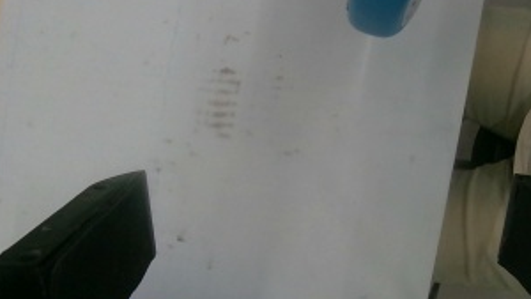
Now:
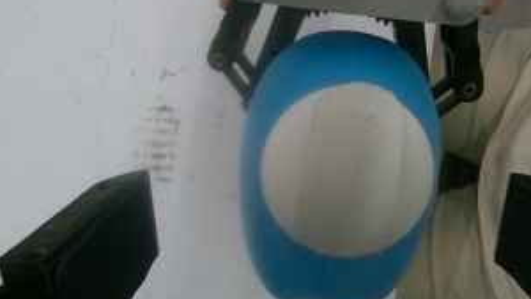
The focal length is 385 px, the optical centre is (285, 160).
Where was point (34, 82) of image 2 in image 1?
[107, 44]
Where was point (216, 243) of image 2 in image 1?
[271, 196]
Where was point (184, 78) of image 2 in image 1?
[246, 42]
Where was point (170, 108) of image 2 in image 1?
[232, 70]
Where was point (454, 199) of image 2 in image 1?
[488, 171]
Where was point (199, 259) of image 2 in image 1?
[255, 210]
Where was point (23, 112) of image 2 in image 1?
[97, 72]
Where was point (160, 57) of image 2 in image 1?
[223, 22]
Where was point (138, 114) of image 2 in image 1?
[202, 75]
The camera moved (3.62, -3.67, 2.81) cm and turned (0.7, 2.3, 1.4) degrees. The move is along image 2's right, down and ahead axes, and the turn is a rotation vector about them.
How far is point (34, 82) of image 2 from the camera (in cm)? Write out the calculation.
Match in image 1: (107, 44)
Lens distortion: small
Corrected for the turn = (107, 44) rotated by (-0.7, -2.3, -1.4) degrees = (86, 52)
Parallax in x = 86 - 34 = 52 px
Pixels from centre = 86 - 285 = -199 px
Depth = (focal length · move right - pixels from centre · move ahead) / parallax = (385 · 3.62 - (-199) · 2.81) / 52 = (1393.7 - (-559.19)) / 52 = 1952.89 / 52 = 37.6 cm
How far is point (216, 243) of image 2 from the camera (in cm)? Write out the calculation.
Match in image 1: (271, 196)
Lens distortion: small
Corrected for the turn = (271, 196) rotated by (-0.7, -2.3, -1.4) degrees = (256, 201)
Parallax in y = 201 - 243 = -42 px
Pixels from centre = 201 - 160 = 41 px
Depth = (focal length · move down - pixels from centre · move ahead) / parallax = (385 · (-3.67) - 41 · 2.81) / (-42) = (-1412.95 - 115.21) / (-42) = -1528.16 / (-42) = 36.4 cm
